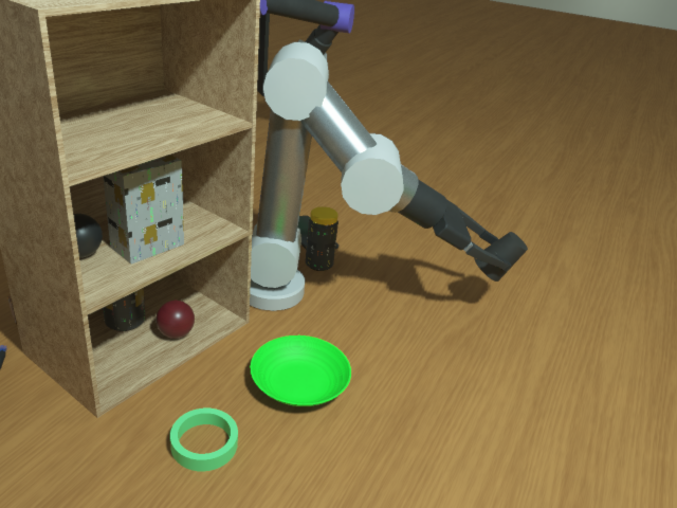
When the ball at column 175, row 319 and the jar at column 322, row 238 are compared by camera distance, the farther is the jar.
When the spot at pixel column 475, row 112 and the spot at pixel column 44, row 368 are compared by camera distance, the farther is the spot at pixel column 475, row 112.
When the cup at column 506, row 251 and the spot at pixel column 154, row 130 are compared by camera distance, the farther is the cup at column 506, row 251.
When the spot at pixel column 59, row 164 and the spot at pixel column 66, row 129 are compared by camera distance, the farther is the spot at pixel column 66, row 129.
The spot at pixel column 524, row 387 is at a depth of 1069 millimeters.
